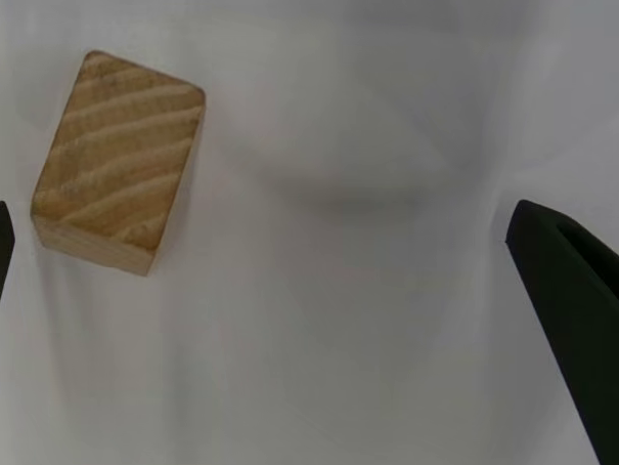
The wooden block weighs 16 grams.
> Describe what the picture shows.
A small wooden block lies on a smooth whitish surface, with dark gripper fingertips visible at the left and right edges.
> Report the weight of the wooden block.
16 grams
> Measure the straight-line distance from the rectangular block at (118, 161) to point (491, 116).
Straight line: 7.5 cm.
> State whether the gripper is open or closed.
open
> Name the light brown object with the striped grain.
a wooden block
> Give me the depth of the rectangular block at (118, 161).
12.6 cm.
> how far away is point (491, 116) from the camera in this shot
13.9 cm from the camera.
